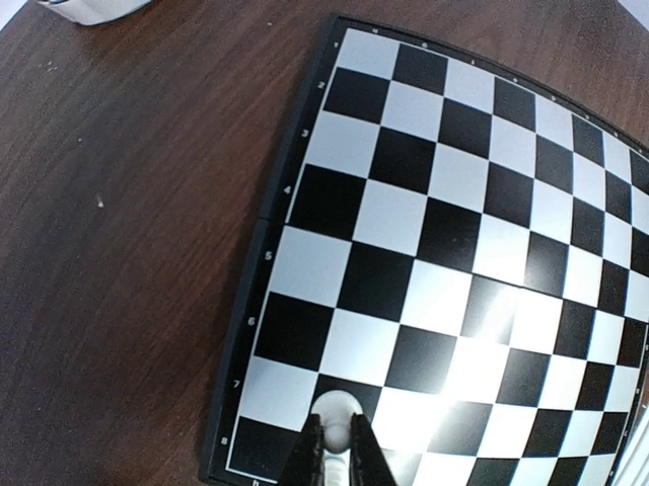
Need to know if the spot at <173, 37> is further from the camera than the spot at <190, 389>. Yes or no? Yes
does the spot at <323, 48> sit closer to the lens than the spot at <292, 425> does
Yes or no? No
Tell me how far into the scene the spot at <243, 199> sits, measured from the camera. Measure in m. 0.177 meters
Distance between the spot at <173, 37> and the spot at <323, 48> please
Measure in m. 0.111 meters
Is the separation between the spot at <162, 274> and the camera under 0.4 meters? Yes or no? Yes
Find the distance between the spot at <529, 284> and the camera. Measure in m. 0.164 meters
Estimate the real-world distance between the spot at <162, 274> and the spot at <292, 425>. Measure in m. 0.104 meters
